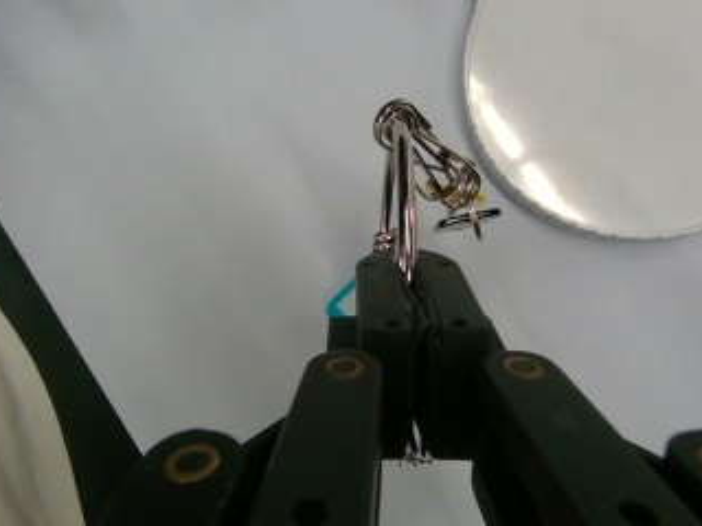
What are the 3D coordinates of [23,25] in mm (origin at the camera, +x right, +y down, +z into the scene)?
(-206, -150, 303)

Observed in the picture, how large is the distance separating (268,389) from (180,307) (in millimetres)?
70

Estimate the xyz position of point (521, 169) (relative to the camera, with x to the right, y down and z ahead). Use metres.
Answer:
(0.085, -0.047, 0.236)

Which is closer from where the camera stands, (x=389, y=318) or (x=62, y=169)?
(x=389, y=318)

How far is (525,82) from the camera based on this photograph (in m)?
0.24

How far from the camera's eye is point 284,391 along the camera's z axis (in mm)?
270

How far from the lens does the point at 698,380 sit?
0.23 metres

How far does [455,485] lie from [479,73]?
0.712 ft

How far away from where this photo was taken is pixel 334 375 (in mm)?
70

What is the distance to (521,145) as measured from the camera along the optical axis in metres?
0.24

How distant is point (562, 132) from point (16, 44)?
0.33m

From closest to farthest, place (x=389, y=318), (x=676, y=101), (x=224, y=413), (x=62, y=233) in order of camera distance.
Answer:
(x=389, y=318)
(x=676, y=101)
(x=224, y=413)
(x=62, y=233)

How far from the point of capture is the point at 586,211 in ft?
0.76

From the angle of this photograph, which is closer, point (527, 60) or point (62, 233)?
point (527, 60)

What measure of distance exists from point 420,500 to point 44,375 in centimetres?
29.9

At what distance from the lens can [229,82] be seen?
0.910ft

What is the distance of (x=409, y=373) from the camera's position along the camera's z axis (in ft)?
0.26

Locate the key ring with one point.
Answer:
(402,183)
